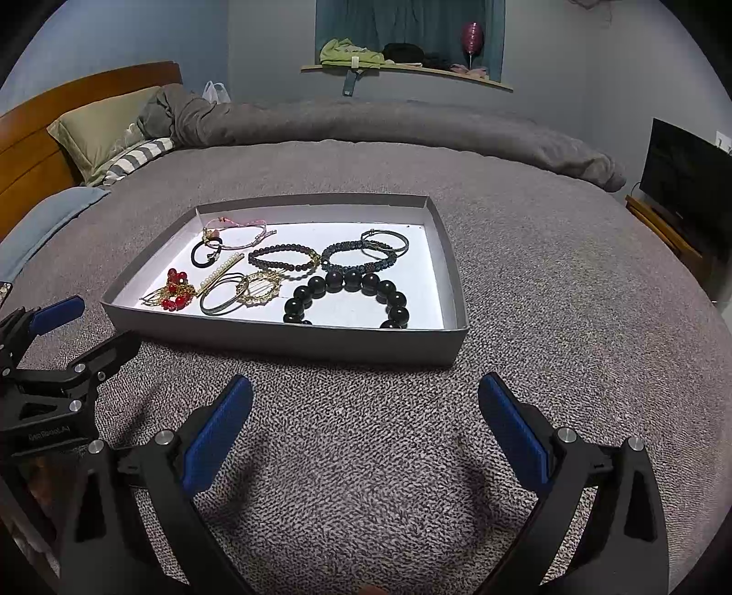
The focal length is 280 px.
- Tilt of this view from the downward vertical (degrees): 49
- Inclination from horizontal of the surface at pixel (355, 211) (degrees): 83
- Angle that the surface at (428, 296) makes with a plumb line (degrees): 88
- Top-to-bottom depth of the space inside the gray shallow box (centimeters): 3.0
